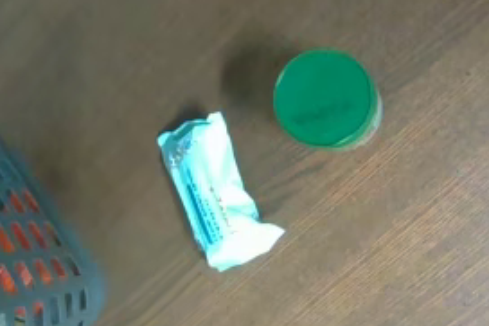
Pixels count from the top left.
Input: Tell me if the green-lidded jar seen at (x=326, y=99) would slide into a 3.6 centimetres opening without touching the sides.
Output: no
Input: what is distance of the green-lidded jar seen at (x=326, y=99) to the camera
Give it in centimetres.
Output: 38.9
